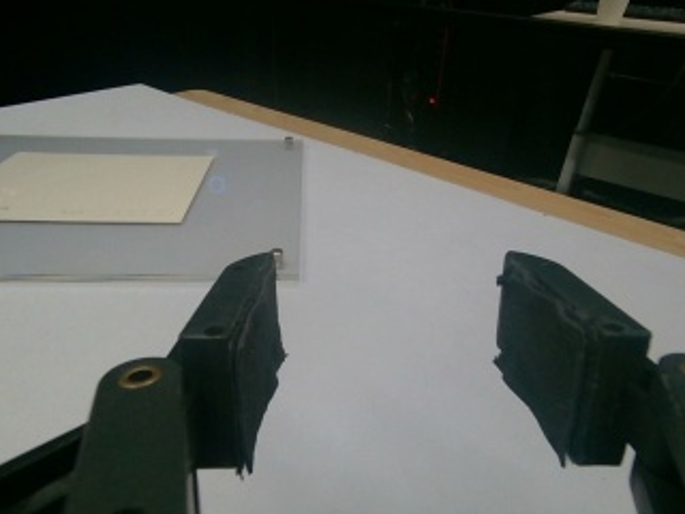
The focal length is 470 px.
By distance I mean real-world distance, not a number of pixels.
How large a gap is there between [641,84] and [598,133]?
0.20 meters

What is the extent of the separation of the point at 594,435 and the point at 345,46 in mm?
1704

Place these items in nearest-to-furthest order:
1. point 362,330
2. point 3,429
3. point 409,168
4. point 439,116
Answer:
1. point 3,429
2. point 362,330
3. point 409,168
4. point 439,116

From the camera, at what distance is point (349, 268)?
0.31 meters

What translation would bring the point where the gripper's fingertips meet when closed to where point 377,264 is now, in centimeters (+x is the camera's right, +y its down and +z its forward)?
(1.4, -0.1, 20.3)

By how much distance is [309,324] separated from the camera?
0.26m

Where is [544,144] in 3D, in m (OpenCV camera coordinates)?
(0.798, -0.443, 1.821)

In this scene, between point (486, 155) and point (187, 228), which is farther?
point (486, 155)

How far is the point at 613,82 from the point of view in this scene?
1.52m

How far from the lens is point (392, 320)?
0.879 ft

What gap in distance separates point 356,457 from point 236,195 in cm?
25.7

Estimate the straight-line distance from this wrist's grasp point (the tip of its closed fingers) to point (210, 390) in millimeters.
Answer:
53

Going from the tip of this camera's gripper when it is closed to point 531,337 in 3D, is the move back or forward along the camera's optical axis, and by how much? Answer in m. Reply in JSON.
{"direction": "back", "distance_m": 0.027}

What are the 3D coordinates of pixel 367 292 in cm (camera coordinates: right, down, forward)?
(1.5, 2.2, 28.9)

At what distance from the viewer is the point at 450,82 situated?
6.355 ft

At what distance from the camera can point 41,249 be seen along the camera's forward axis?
308 mm

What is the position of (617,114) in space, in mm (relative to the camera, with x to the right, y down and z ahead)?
(942, -487, 1571)

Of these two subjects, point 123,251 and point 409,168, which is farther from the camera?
point 409,168

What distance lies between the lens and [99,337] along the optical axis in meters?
0.24

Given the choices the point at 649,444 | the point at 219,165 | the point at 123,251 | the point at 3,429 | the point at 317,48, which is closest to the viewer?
the point at 649,444

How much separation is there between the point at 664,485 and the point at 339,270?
25.1 cm

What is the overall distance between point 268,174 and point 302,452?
29.0 centimetres

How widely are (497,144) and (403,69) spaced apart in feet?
1.69

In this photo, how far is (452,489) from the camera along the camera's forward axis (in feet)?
0.60

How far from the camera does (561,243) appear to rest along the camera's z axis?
0.35 metres

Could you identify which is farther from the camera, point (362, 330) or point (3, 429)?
point (362, 330)

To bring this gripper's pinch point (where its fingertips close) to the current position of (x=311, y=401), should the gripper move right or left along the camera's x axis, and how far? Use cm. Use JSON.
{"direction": "left", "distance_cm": 2.4}
